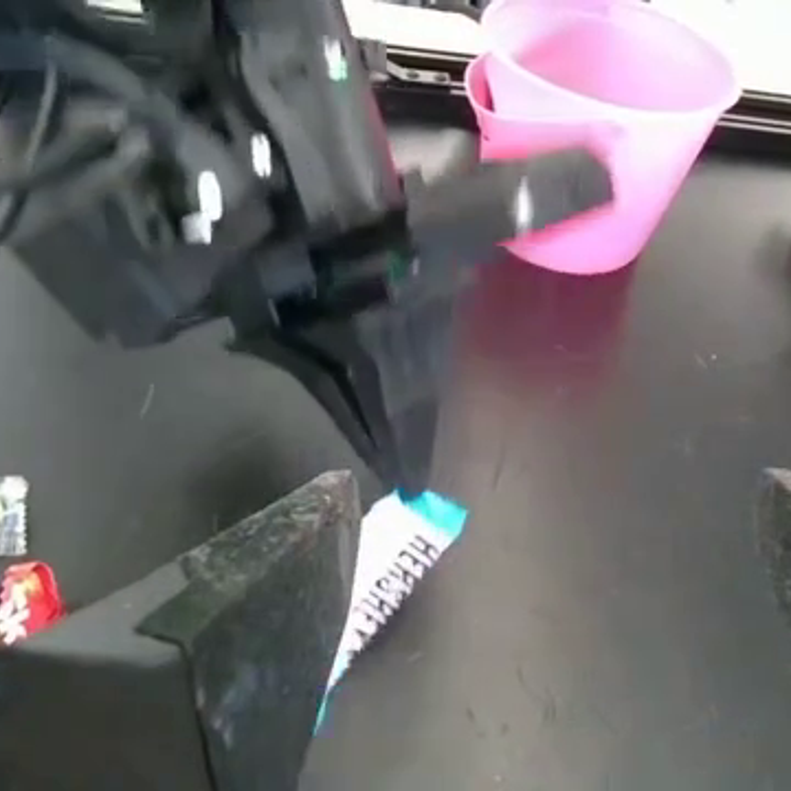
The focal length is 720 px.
**Question:** In gripper-forward terms, how far away is the red wrapper at (31, 603) from the tips?
**Answer:** ~10.0 cm

**Question:** What's the left-right separation from the fingertips to the red wrapper at (31, 603)?
**Answer:** 16.3 cm left

**Question:** Along the hand's up/down axis, how far is the red wrapper at (31, 603) from the gripper's pointing line?
**Answer:** 9.4 cm down

